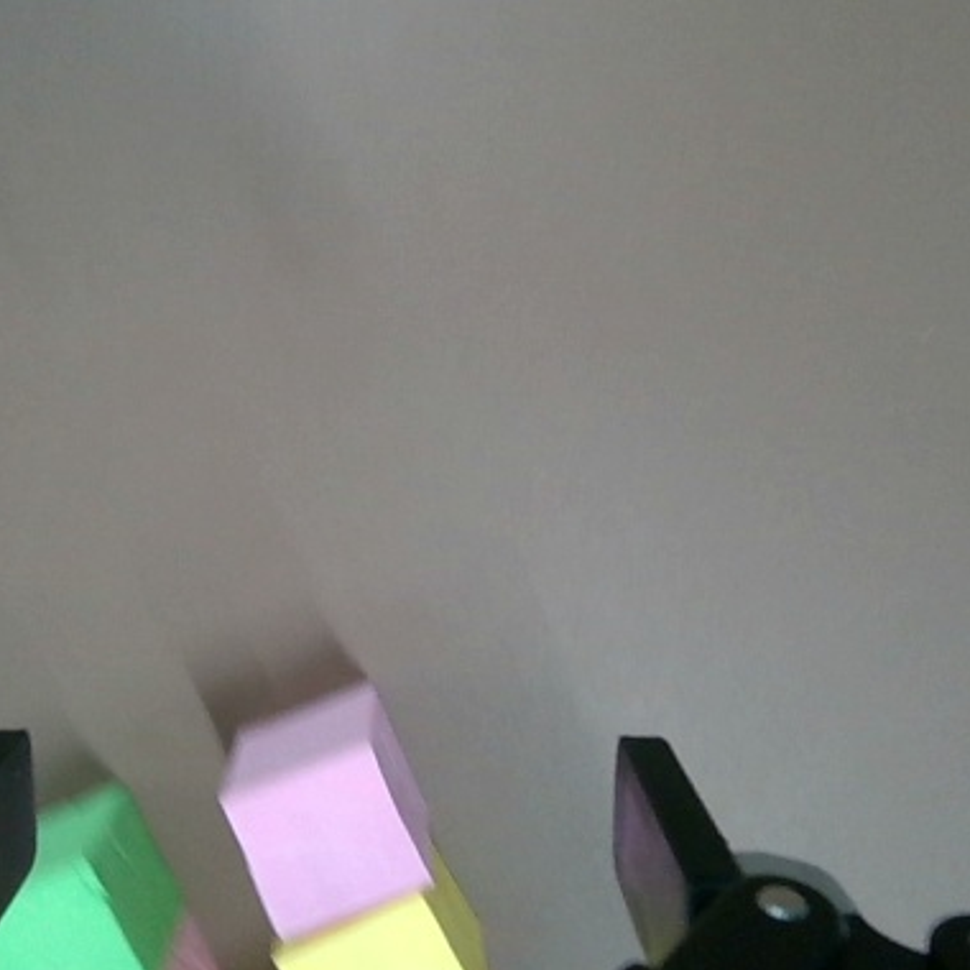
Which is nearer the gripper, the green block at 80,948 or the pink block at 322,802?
The pink block
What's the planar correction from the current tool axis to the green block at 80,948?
Left by 10.4 cm, then down by 15.2 cm
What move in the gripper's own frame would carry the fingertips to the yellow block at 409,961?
Right by 1.9 cm, then down by 15.2 cm, then forward by 18.1 cm
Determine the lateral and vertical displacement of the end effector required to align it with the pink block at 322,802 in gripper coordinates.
Left by 1.3 cm, then down by 9.3 cm
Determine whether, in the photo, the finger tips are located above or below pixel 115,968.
Above
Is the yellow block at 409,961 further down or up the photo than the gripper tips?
Down
